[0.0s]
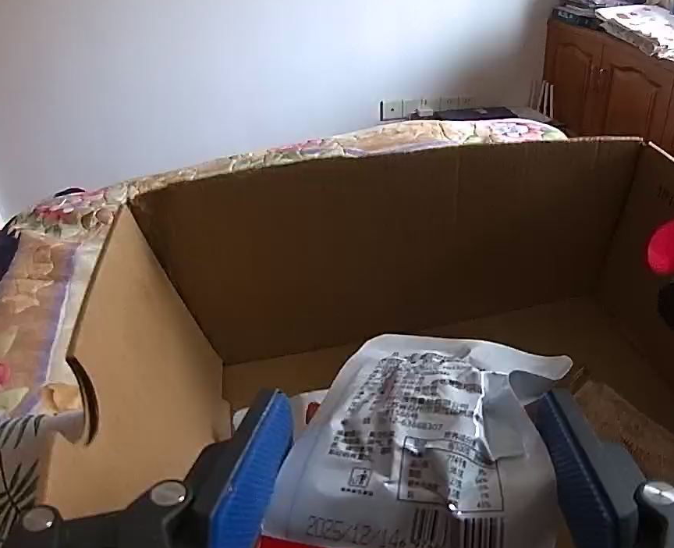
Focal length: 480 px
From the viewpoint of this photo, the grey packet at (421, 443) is 0.10 m away.
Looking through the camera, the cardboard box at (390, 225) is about 0.25 m away.
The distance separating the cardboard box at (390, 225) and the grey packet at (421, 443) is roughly 0.17 m.
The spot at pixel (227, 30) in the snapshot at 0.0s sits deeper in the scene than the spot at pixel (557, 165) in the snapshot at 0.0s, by 1.34 m.
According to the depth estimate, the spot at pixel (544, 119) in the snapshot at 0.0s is 1.85 m from the camera.
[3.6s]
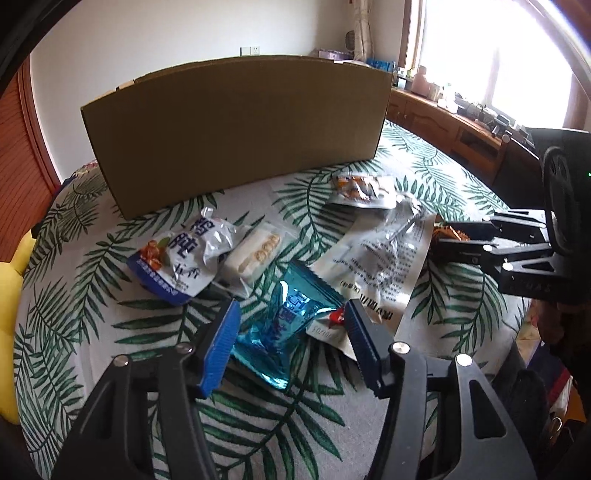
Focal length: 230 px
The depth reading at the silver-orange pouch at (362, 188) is 0.20 m.
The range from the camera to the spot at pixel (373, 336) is 0.08 m.
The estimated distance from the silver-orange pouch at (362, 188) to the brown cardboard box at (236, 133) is 0.12 m.
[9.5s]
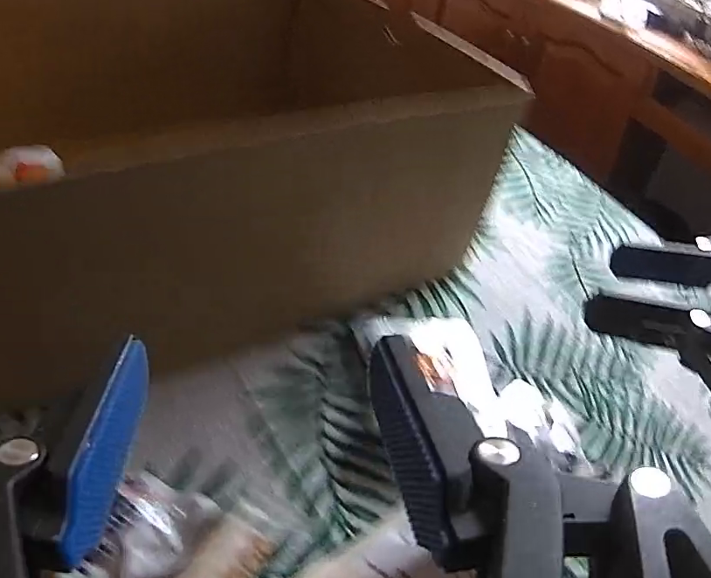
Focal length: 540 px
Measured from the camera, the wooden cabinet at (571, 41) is 1.20 m away.
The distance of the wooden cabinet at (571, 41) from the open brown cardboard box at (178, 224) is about 1.35 m.
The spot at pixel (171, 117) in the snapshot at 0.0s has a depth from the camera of 1.74 m.
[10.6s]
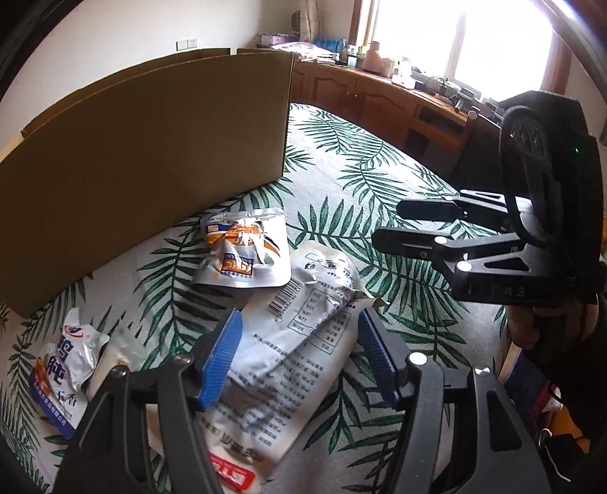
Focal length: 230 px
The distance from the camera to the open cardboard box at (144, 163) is 0.12 m.
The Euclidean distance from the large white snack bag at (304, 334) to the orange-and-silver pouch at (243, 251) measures 0.06 m.
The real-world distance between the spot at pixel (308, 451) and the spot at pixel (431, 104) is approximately 1.24 m.
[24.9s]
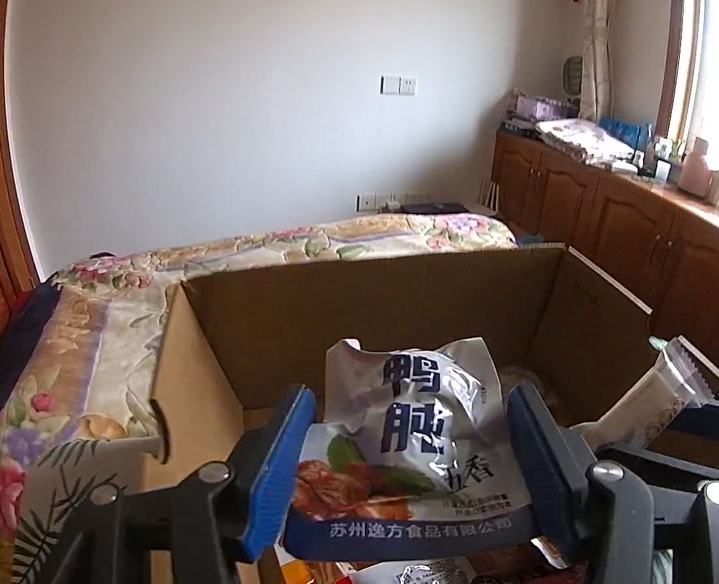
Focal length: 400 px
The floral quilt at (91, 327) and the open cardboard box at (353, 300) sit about 0.76 m from each other.
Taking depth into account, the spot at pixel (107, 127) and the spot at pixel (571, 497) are 1.99 m apart.
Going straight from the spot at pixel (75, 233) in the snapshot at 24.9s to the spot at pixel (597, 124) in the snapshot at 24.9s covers 2.62 m.
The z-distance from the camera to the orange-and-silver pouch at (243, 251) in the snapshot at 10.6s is 0.14 m.
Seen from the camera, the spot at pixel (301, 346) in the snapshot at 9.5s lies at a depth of 0.26 m.
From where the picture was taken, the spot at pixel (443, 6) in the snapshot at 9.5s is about 1.50 m away.
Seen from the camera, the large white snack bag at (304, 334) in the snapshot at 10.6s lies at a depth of 0.12 m.
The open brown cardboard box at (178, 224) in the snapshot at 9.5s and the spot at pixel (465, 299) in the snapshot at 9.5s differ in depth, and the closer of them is the open brown cardboard box at (178, 224) in the snapshot at 9.5s.
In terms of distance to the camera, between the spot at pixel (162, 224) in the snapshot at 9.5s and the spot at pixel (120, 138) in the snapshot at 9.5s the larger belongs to the spot at pixel (120, 138) in the snapshot at 9.5s.
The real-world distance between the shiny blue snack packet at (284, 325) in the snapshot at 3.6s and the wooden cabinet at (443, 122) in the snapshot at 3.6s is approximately 1.37 m.
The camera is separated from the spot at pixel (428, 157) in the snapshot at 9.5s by 0.22 m.
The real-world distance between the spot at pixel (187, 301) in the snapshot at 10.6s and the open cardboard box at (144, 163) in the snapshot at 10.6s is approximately 0.10 m.
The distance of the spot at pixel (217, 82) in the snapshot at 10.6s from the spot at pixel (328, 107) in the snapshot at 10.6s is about 1.47 m.
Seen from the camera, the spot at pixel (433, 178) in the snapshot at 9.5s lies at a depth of 0.23 m.
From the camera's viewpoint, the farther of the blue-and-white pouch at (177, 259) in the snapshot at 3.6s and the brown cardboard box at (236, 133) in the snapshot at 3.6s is the brown cardboard box.
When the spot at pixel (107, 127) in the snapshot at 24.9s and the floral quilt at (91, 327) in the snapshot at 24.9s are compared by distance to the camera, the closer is the floral quilt at (91, 327) in the snapshot at 24.9s.
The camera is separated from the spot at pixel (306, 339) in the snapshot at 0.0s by 0.29 m.
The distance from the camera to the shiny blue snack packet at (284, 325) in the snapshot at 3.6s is 0.11 m.
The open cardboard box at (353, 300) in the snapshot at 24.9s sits 0.28 m from the camera.
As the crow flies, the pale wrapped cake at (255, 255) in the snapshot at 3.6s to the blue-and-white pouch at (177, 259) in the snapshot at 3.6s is 0.05 m.
